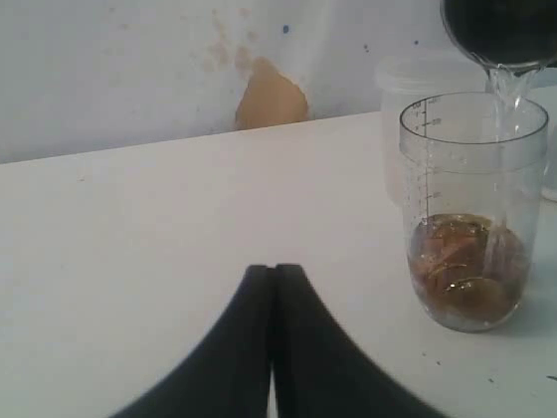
If the photo were rotated a quarter turn clockwise, would the measuring cup located at <471, 214> end up nearer the top or bottom?
Bottom.
After applying np.flipud to the image, which would appear lower, the measuring cup located at <471, 214> or the frosted plastic cup located at <410, 84>?
The frosted plastic cup.
